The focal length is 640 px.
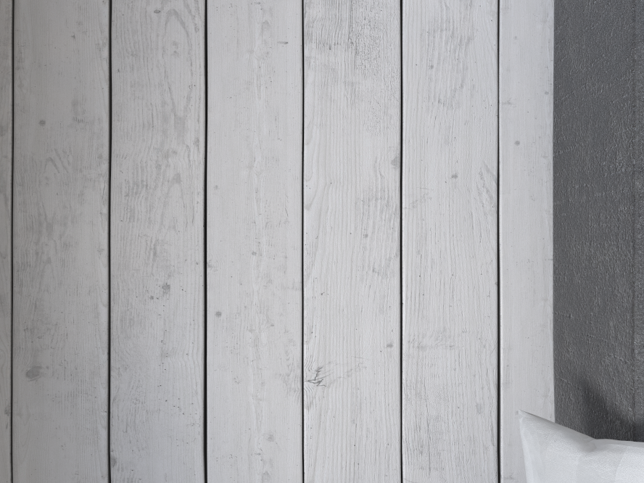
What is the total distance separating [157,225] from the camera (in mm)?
1136

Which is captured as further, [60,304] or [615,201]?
[60,304]

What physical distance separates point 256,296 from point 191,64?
429 millimetres

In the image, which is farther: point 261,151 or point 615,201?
point 261,151

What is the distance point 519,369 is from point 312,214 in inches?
18.1

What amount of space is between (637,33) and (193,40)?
71cm

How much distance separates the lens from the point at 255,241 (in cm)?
114

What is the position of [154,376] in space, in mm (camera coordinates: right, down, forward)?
(-297, 239, 1136)

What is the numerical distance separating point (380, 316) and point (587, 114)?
0.47 m

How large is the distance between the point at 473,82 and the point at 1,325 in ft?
3.10

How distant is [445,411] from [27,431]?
0.74 m

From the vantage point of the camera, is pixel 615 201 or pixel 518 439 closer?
pixel 615 201

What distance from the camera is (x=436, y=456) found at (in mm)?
1150

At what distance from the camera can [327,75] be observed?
3.76ft

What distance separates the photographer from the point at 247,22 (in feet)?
3.74

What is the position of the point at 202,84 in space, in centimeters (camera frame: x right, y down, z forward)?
(-21, -28, 114)

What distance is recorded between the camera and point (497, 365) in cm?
115

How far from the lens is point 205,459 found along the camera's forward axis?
45.8 inches

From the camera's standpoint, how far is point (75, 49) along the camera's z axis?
113 centimetres

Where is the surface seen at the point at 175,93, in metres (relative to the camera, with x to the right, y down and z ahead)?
(-0.26, -0.26, 1.14)

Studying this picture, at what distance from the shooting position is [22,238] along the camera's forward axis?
3.70 ft
